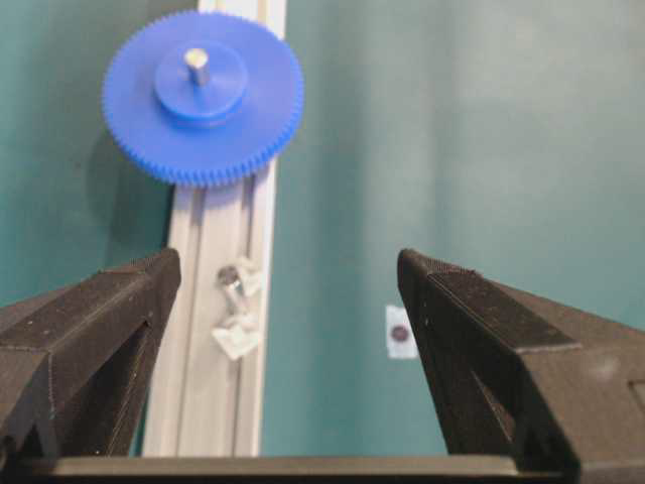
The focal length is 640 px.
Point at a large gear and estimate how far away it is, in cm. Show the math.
Location: (209, 131)
Opposite edges: (102, 91), (301, 107)
Size in pixels = √((301 − 102)² + (107 − 91)²) = 200 px
Actual size ≈ 11.8 cm
Depth = focal length × actual size / size in pixels = 640 × 11.8 / 200 = 37.8 cm
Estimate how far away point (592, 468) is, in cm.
8.1
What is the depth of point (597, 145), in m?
0.432
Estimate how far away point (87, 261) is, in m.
0.392
